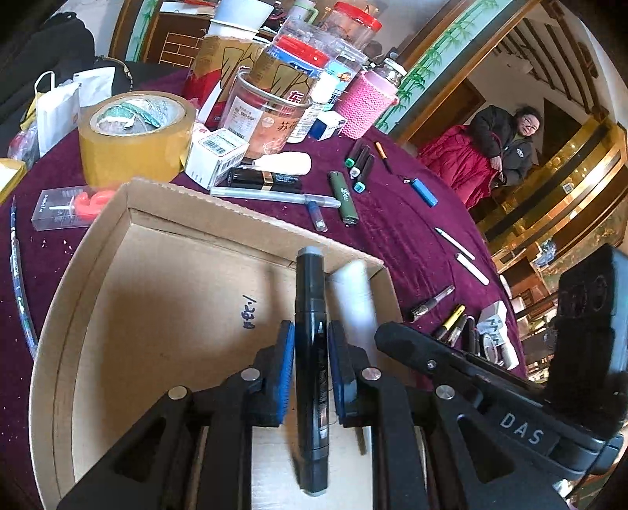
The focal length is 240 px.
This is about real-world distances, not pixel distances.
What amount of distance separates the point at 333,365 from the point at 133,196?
0.150 meters

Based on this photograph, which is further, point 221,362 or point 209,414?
point 221,362

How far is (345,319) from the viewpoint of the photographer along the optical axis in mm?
174

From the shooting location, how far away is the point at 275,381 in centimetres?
7.7

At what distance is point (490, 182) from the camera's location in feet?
4.040

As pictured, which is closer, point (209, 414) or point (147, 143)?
point (209, 414)

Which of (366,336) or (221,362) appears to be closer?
(221,362)

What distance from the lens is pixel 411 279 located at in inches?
10.68

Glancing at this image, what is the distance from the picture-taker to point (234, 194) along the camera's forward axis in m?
0.197

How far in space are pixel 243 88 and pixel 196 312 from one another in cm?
19.1

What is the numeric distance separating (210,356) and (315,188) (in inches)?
8.33

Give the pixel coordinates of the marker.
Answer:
(312,353)

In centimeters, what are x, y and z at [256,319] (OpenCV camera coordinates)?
(-3.5, 3.6, 14.8)

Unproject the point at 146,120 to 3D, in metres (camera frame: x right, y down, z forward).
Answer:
(-0.155, -0.134, 0.156)

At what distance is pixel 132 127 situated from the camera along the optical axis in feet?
0.488

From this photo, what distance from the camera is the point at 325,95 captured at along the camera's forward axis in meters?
0.254

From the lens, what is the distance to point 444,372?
93mm

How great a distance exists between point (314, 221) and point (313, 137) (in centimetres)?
19.8

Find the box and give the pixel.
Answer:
(165, 298)
